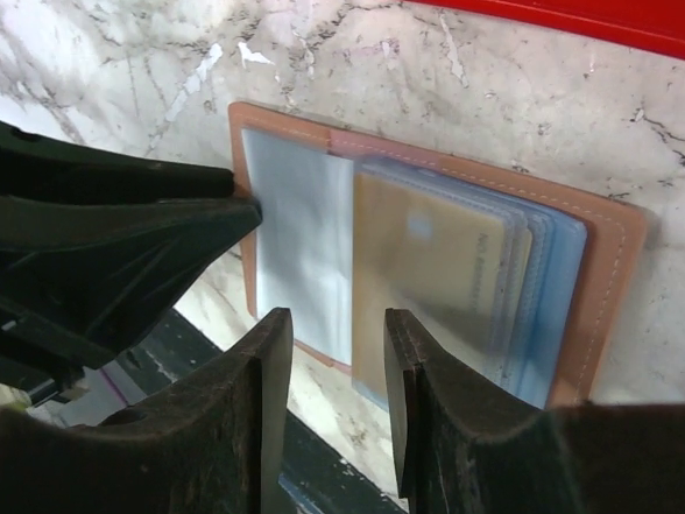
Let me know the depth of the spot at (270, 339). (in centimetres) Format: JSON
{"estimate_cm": 11.3}
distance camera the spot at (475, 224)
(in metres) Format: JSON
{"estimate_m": 0.141}
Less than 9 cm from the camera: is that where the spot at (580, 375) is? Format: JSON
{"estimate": false}
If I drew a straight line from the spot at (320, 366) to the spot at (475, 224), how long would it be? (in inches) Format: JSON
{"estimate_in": 4.8}
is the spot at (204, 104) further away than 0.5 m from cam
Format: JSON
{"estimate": false}
